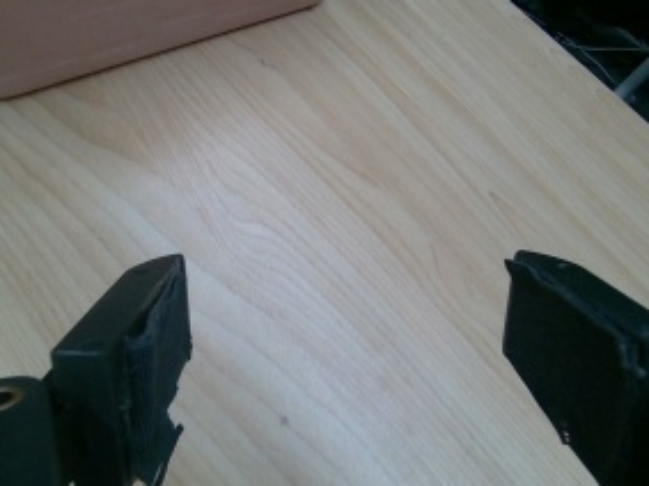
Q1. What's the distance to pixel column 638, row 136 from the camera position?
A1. 0.380 m

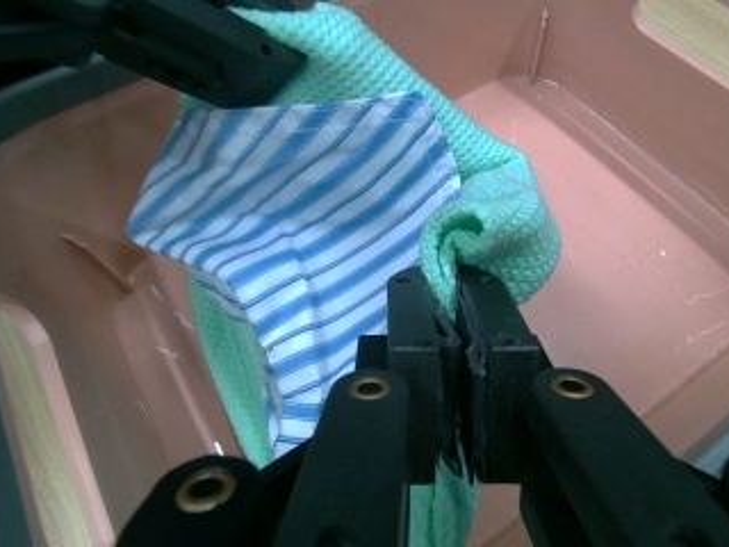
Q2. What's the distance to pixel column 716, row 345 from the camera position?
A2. 0.183 m

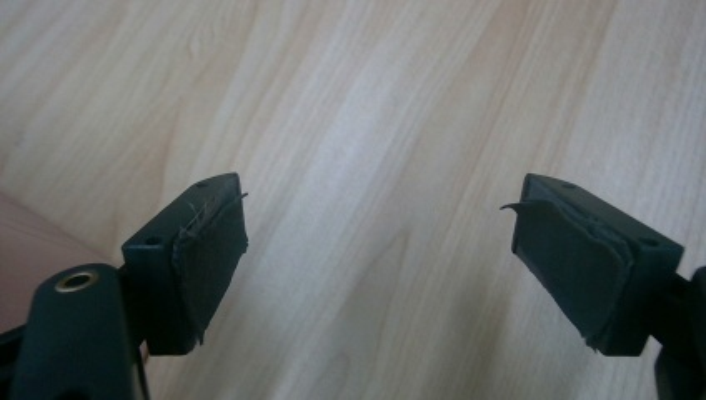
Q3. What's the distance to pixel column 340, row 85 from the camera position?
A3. 0.171 m

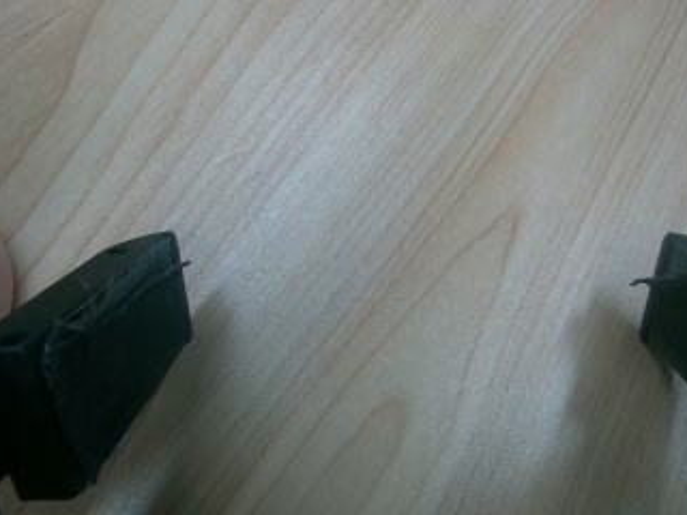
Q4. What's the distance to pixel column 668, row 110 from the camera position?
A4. 0.113 m

